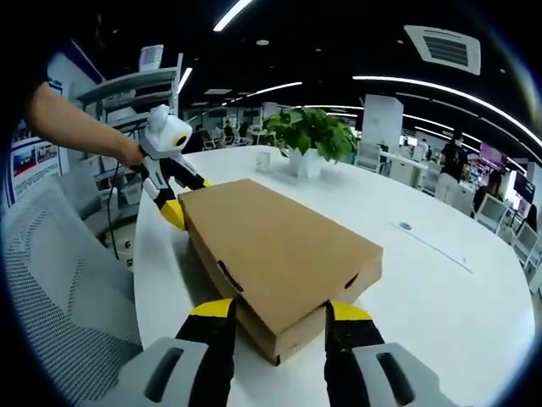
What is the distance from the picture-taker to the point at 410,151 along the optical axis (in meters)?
3.922

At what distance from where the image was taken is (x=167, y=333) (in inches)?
5.96

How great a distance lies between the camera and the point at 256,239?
164mm

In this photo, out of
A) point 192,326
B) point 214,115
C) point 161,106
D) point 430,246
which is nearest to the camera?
point 192,326

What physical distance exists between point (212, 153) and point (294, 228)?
1.376m

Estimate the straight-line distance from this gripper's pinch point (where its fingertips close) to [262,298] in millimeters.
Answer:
32

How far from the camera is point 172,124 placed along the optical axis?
21.5cm

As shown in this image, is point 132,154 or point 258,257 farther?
point 132,154

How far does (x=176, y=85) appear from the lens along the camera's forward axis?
142.8 centimetres

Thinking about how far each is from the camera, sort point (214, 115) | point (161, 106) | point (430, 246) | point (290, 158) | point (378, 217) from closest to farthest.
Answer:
point (161, 106)
point (430, 246)
point (378, 217)
point (290, 158)
point (214, 115)

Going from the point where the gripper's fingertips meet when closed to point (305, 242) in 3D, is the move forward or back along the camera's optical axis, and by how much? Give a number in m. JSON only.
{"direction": "forward", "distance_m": 0.036}

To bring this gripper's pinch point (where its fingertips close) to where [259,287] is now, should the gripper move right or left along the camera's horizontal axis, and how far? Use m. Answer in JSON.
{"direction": "left", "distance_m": 0.024}

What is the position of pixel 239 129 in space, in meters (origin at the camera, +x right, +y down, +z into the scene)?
(-1.279, -2.860, 5.183)

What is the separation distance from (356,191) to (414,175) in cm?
282.1

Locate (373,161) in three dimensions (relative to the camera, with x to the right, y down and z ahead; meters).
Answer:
(1.720, -1.024, 2.812)

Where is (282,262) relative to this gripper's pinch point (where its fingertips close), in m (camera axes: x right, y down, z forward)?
(-0.009, -0.021, 0.010)

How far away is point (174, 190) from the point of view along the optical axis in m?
0.565

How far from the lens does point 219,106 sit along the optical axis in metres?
5.239

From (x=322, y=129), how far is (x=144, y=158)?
0.573m

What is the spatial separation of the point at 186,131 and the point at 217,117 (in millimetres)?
6461

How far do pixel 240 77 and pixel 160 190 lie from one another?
5430 mm

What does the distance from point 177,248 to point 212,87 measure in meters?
6.178

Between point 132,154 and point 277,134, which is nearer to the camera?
point 132,154

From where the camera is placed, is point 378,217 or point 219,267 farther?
point 378,217

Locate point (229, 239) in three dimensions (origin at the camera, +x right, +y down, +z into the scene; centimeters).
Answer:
(-4.6, 2.0, 16.1)

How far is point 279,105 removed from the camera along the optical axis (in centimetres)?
545.6

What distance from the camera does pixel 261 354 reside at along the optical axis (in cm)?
15.2
